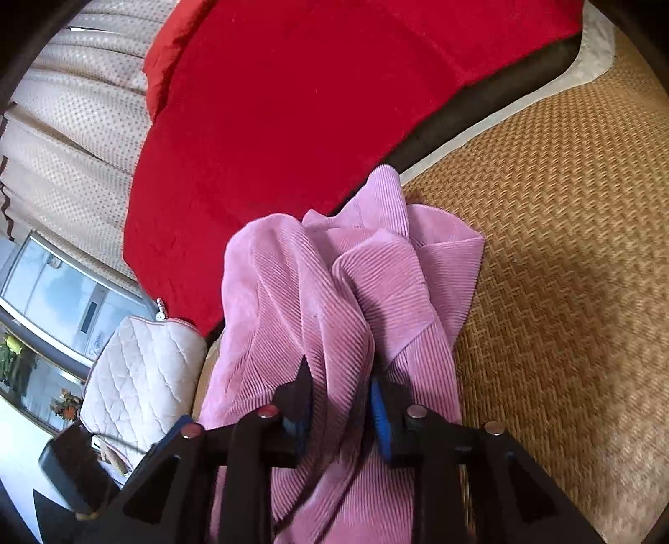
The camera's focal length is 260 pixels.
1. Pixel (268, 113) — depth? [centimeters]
29.1cm from the camera.
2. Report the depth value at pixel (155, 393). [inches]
18.3in, roughly.
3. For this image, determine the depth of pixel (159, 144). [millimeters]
408mm, roughly.
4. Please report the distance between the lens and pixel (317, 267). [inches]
Approximately 4.5in.
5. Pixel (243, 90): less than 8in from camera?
no
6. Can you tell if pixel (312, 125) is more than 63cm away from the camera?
no
